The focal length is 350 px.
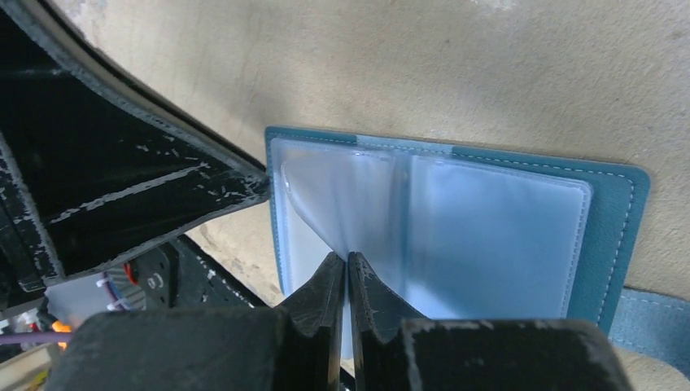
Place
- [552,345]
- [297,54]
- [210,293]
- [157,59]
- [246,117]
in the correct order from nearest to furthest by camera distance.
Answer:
[552,345], [297,54], [246,117], [157,59], [210,293]

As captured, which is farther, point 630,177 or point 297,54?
point 297,54

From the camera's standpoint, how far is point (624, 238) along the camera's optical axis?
4.27 inches

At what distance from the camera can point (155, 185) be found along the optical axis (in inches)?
4.77

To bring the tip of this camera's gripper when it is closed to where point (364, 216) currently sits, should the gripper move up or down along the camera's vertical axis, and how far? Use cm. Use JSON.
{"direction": "up", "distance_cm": 1.9}

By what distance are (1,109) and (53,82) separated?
13 millimetres

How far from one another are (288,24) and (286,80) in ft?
0.080

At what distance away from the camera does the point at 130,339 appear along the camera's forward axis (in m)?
0.031

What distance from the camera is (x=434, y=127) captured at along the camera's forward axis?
134 millimetres

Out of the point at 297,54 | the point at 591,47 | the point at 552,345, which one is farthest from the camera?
the point at 297,54

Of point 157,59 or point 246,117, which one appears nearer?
point 246,117

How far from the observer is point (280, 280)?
8.54 inches

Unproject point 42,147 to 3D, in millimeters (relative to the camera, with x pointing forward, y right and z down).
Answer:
(98, -87, -15)

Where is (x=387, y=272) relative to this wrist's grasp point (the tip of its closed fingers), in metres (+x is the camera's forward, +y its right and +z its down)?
(0.013, 0.018, 0.007)

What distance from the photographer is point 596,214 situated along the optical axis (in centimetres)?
11.1

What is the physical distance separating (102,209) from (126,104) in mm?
38

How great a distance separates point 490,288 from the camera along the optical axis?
0.136m

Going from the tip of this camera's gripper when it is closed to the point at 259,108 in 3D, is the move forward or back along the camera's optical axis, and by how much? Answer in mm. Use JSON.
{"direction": "forward", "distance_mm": 36}

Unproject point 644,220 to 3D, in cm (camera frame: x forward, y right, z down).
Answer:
(10.6, 8.9, 0.6)

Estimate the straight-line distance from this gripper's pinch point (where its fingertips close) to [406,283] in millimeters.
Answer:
31

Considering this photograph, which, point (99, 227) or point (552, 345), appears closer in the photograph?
point (552, 345)

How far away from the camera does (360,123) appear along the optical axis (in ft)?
0.501

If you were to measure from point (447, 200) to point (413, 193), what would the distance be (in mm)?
14

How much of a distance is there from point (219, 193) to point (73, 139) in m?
0.050

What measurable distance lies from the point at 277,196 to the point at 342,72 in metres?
0.077

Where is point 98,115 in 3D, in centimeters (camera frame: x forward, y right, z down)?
(10.2, -7.4, -2.5)

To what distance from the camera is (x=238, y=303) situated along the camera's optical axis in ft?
0.827
